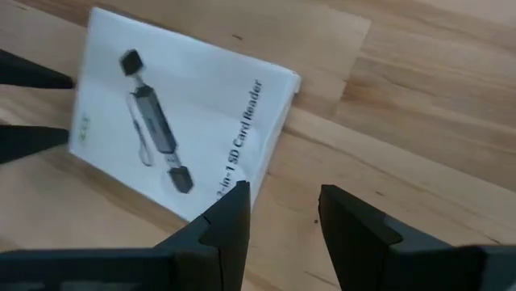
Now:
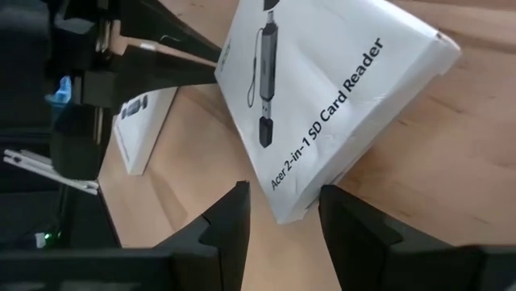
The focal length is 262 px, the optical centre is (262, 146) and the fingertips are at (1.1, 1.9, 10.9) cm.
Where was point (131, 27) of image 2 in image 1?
out of view
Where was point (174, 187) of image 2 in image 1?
[23, 243]
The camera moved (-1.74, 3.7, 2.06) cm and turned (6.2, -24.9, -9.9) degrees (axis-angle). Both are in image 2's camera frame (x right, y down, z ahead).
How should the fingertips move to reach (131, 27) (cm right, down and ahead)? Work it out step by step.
In image 1: out of view, so can't triangulate
Estimated depth ≈ 14.4 cm
Right of the camera = (x − centre x) × depth ÷ focal length = (131 − 262) × 14.4 ÷ 262 = -7.2 cm
Down from the camera = (y − centre y) × depth ÷ focal length = (27 − 146) × 14.4 ÷ 262 = -6.5 cm
From the fingertips = (right, down, depth) − fingertips = (-7.2, -6.5, 14.4) − (1.1, 1.9, 10.9) = (-8.3, -8.4, 3.5) cm
Is that point where the fingertips would close? no
